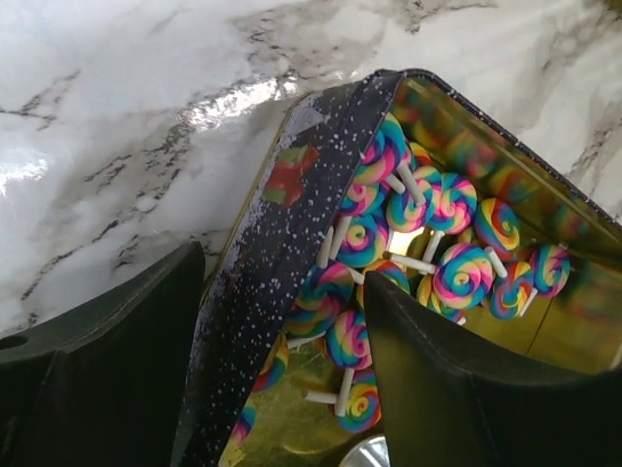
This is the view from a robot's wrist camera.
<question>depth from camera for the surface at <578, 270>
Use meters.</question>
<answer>approx. 0.209m</answer>
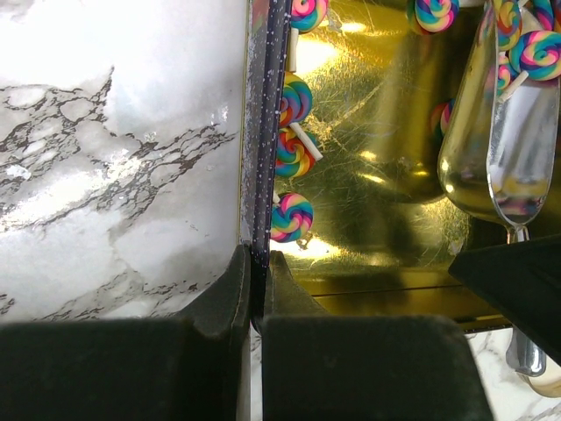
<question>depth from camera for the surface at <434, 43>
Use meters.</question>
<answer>approx. 0.178m</answer>
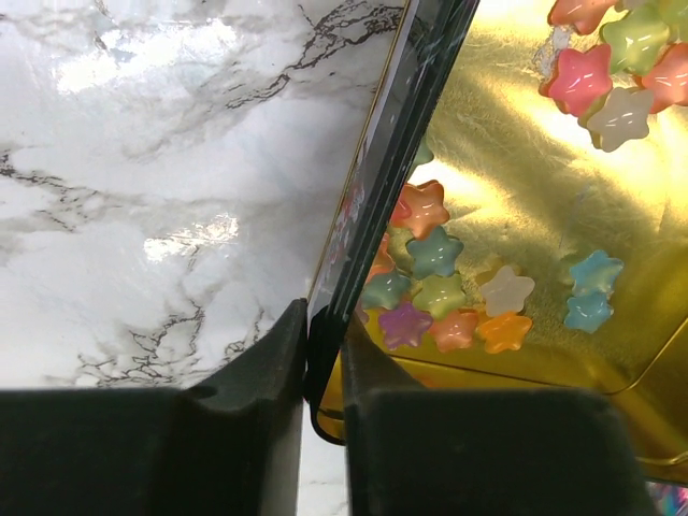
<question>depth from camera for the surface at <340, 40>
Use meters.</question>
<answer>approx. 0.127m</answer>
